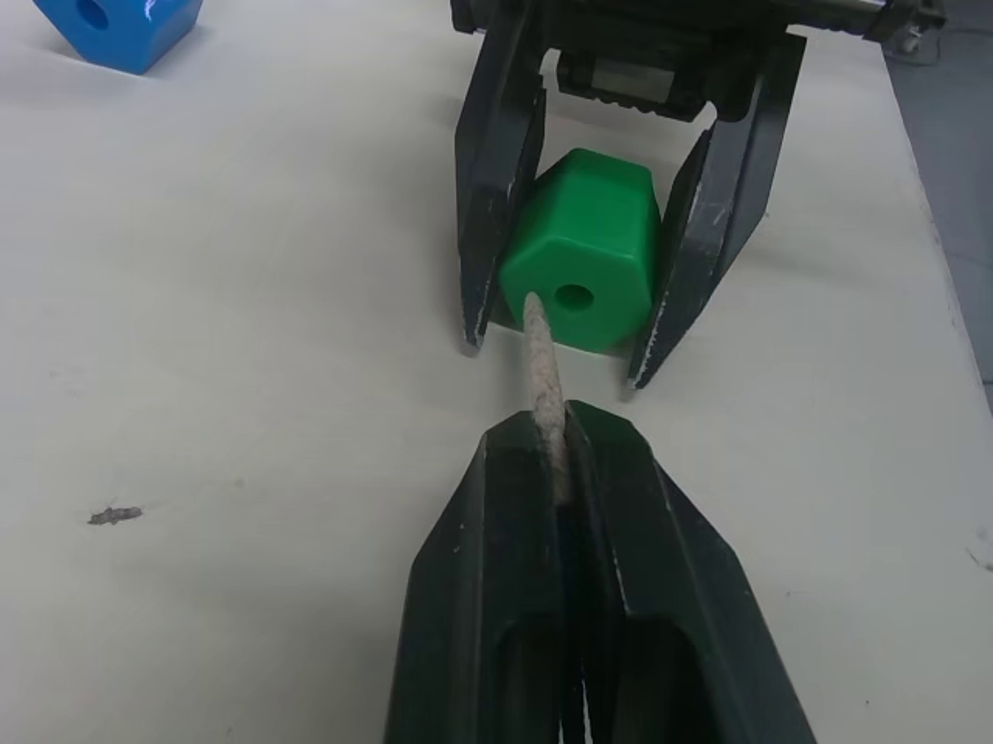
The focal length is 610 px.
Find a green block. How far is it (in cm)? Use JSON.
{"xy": [581, 251], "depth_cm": 11.5}
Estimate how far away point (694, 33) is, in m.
0.122
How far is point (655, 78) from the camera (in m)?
0.135
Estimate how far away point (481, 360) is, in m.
0.129
